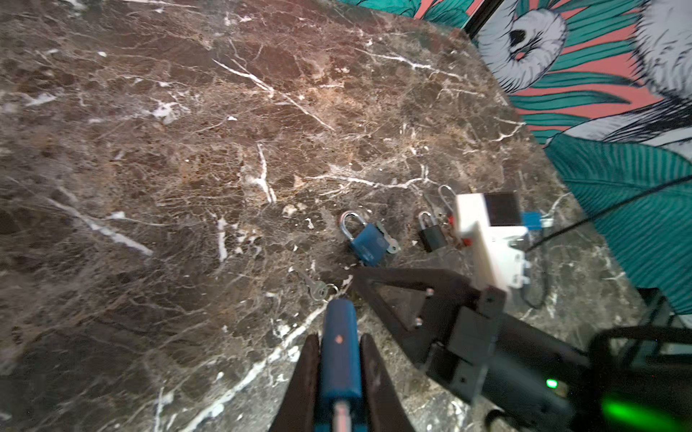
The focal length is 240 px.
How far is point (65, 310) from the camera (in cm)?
17.0
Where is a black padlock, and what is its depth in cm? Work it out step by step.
Position in the image: (431, 233)
Endpoints: (421, 212), (437, 248)
Span in pixels = sqrt((437 - 421)^2 + (248 - 212)^2) = 39 px
Physical span: about 5.1 cm
Distance = focal length * physical span / span in pixels = 240 * 5.1 / 39 = 31.4 cm
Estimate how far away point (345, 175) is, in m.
0.310
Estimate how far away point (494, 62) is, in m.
0.678
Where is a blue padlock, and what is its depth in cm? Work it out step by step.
Position in the image: (368, 245)
Endpoints: (341, 215), (382, 257)
Span in pixels = sqrt((382 - 341)^2 + (257 - 215)^2) = 59 px
Physical span: about 6.4 cm
Distance = focal length * physical span / span in pixels = 240 * 6.4 / 59 = 26.0 cm
